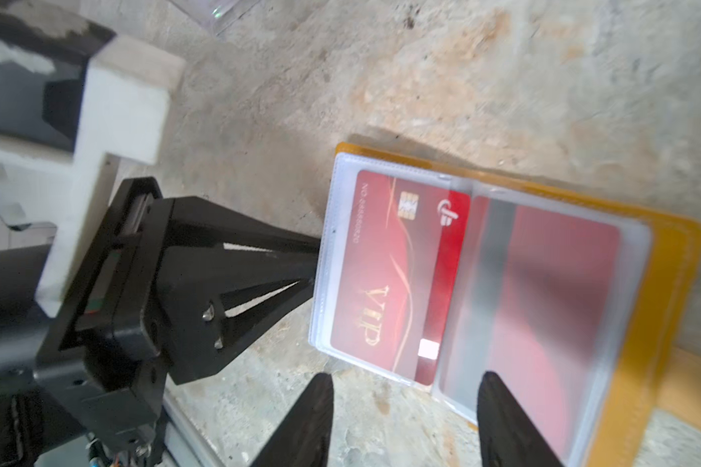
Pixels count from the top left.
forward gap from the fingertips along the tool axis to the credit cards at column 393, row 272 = 6.3 centimetres
